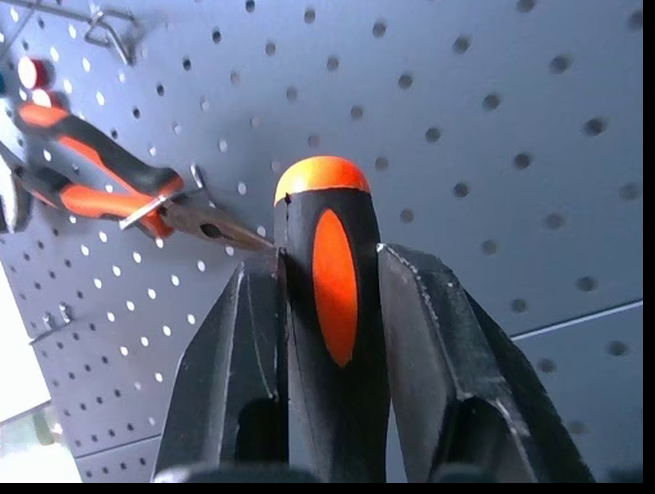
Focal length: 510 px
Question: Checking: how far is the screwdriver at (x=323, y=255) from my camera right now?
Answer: about 100 mm

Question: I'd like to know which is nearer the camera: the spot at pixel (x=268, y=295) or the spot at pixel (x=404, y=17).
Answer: the spot at pixel (x=268, y=295)

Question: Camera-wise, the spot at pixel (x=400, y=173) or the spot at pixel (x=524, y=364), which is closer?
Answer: the spot at pixel (x=524, y=364)

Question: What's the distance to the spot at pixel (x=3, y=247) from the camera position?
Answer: about 398 mm

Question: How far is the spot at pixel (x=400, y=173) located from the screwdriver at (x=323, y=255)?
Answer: about 117 mm

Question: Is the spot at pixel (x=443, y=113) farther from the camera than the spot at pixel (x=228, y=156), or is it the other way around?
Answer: the spot at pixel (x=228, y=156)

